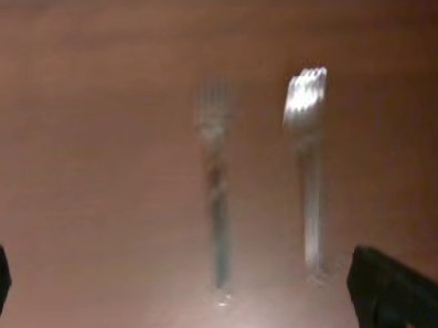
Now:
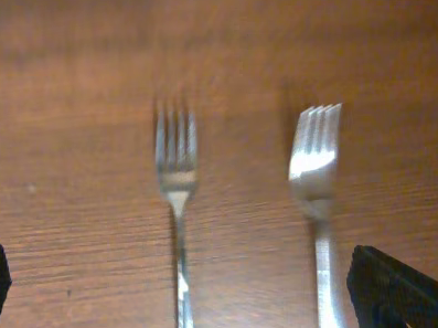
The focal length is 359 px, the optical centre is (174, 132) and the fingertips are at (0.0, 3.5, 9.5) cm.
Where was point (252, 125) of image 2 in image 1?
[263, 89]
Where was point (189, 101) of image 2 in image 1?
[220, 73]
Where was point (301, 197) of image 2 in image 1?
[293, 139]
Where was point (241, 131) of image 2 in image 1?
[255, 93]
